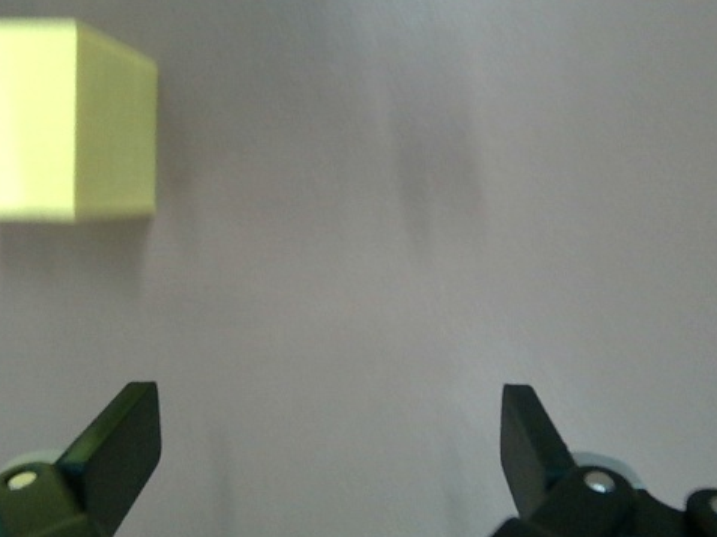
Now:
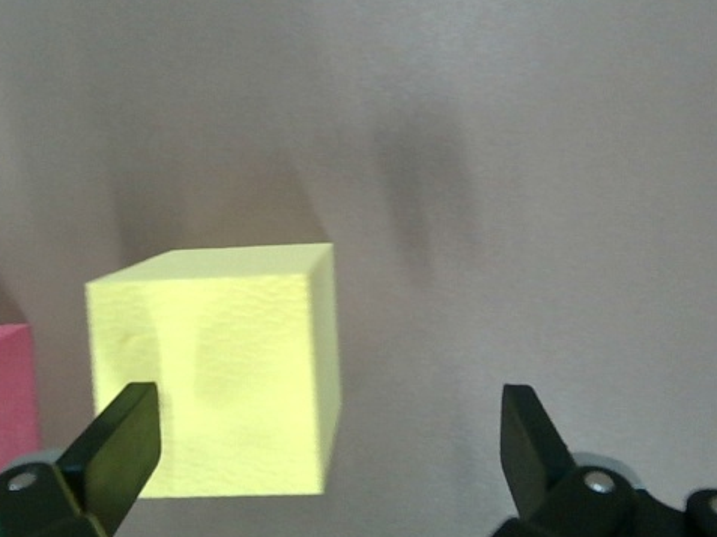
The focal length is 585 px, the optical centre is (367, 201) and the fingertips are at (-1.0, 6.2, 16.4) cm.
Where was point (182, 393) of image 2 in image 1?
out of view
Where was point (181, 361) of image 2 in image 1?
out of view
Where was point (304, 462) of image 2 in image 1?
[63, 189]
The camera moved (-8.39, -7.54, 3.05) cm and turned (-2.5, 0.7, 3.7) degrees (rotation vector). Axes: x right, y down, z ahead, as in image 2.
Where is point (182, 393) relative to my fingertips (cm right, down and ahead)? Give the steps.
In image 1: out of view, so can't triangulate
Depth ≈ 15.5 cm
Right of the camera = (x - centre x) × depth / focal length = (182 - 367) × 15.5 / 585 = -4.9 cm
Down from the camera = (y - centre y) × depth / focal length = (393 - 201) × 15.5 / 585 = 5.1 cm
Offset = (right, down, depth) - fingertips = (-4.9, 5.1, 15.5) - (-1.0, 6.2, 16.4) = (-3.9, -1.1, -0.9) cm
Between the fingers? maybe
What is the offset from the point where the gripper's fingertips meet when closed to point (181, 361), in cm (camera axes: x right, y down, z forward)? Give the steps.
In image 1: out of view, so can't triangulate
Depth ≈ 15.4 cm
Right of the camera = (x - centre x) × depth / focal length = (181 - 367) × 15.4 / 585 = -4.9 cm
Down from the camera = (y - centre y) × depth / focal length = (361 - 201) × 15.4 / 585 = 4.2 cm
Offset = (right, down, depth) - fingertips = (-4.9, 4.2, 15.4) - (-1.0, 6.2, 16.4) = (-3.9, -2.0, -1.0) cm
Between the fingers? no
